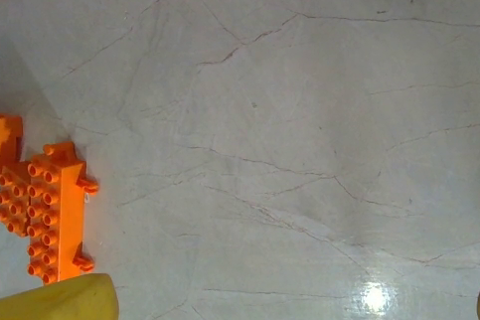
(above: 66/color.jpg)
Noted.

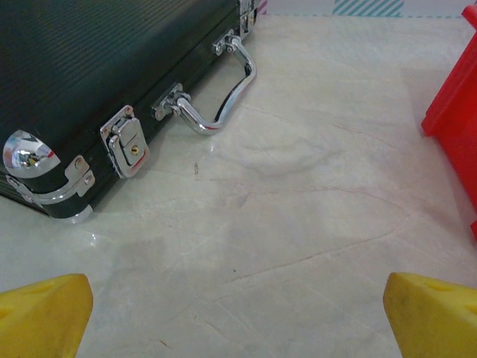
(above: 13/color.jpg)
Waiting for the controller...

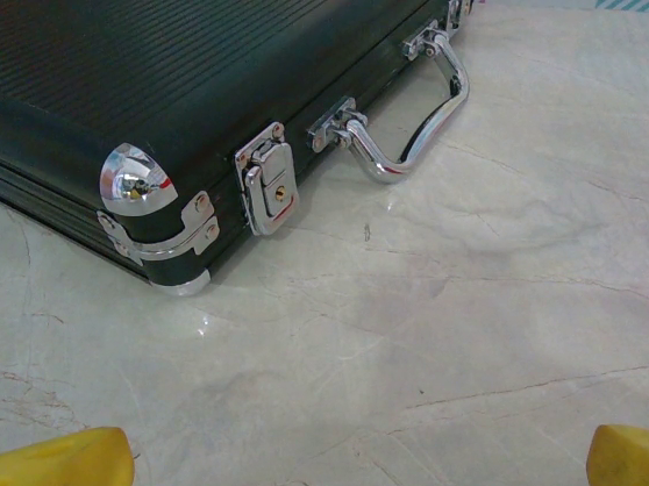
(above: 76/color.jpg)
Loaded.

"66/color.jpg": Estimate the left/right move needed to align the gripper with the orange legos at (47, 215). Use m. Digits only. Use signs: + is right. -0.173
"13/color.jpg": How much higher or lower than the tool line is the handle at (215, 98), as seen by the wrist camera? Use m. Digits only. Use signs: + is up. +0.025
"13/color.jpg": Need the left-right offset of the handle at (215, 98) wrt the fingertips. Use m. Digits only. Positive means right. -0.016
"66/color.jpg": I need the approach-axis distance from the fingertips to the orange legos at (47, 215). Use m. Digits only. 0.154
